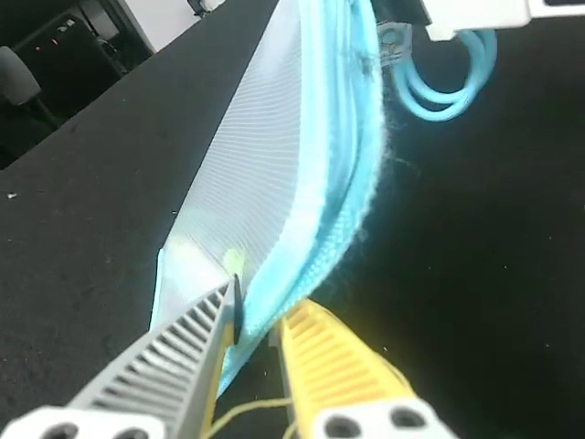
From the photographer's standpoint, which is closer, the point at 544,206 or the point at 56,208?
the point at 544,206

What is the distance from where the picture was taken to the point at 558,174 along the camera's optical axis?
0.245 meters

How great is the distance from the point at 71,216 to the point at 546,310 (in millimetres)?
318

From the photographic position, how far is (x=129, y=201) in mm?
310

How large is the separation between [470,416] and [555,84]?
0.715 ft

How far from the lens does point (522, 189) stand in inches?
9.74

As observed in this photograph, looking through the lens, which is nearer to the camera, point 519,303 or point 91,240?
point 519,303

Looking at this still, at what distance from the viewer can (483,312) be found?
0.718ft

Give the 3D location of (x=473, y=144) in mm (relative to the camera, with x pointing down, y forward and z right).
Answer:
(-45, 271, 123)

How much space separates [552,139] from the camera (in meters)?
0.257

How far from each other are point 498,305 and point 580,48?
0.647 ft

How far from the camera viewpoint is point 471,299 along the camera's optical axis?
224mm

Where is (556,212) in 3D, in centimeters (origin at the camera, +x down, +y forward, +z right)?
(-0.1, 23.5, 15.4)

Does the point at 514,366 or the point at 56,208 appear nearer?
the point at 514,366

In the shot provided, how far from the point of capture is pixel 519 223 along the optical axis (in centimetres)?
23.8

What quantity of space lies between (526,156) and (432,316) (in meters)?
0.118

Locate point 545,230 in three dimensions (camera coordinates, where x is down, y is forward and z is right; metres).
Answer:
(0.010, 0.232, 0.146)

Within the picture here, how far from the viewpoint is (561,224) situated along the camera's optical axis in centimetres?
23.1

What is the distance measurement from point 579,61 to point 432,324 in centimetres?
20.9

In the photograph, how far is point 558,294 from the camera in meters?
0.213
